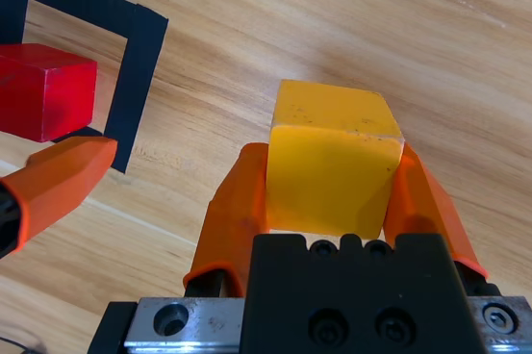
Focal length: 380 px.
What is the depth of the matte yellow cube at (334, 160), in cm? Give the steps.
Real size ≈ 4.2 cm
Opposite edges: (268, 152), (396, 168)
Size in pixels = √((396 − 268)² + (168 − 152)²) = 129 px
Depth = focal length × real size ÷ size in pixels = 380 × 4.2 ÷ 129 = 12.4 cm
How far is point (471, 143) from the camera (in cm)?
21.0
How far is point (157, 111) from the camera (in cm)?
22.5
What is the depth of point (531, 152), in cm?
20.8
